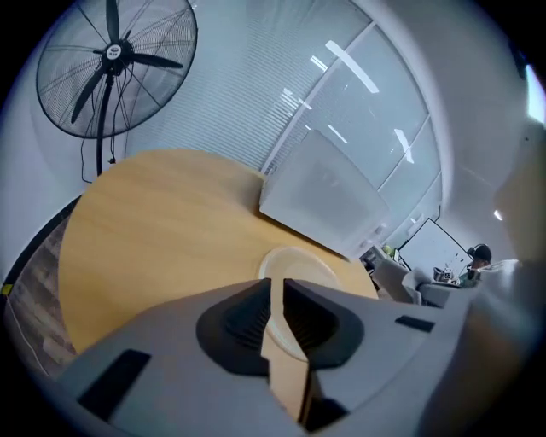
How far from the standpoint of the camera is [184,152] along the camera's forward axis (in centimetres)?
41.6

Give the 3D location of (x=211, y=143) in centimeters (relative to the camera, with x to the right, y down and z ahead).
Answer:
(-41.1, -48.3, 71.7)

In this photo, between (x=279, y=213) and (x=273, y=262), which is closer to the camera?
(x=273, y=262)

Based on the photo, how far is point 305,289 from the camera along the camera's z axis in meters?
0.088

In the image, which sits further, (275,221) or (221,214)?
(275,221)

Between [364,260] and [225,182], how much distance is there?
142.9 centimetres

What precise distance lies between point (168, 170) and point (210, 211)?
0.188m

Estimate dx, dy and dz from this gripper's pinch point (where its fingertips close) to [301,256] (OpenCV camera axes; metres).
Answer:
(0.060, 0.044, 0.207)

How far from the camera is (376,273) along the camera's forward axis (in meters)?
0.178

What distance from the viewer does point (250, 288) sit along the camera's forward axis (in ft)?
0.294

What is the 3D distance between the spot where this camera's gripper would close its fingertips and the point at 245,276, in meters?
0.113

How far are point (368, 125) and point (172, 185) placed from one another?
1269 millimetres

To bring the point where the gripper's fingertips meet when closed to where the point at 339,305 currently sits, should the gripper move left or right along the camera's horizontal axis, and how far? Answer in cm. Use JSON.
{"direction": "right", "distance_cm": 2.9}

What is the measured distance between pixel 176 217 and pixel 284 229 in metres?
0.285

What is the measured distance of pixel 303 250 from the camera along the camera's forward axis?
337 millimetres

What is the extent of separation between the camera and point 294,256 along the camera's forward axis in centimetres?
30.3

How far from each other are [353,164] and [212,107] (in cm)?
84.9

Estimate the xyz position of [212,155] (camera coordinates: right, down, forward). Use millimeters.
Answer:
(-297, -301, 549)

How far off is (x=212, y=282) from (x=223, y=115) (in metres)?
0.892

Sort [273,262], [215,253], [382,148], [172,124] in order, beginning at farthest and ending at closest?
[382,148] > [172,124] > [273,262] > [215,253]

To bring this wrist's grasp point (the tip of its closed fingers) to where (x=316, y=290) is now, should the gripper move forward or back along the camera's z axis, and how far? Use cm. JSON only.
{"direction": "back", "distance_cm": 2.4}

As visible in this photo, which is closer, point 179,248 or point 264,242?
point 179,248

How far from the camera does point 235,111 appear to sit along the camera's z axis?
633mm

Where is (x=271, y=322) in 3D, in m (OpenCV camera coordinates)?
(-0.004, 0.151, 0.157)

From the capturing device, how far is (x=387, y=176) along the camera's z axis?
103.2 centimetres

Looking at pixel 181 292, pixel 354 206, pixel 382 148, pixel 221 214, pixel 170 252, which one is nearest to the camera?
pixel 181 292

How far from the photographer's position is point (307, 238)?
1.402ft
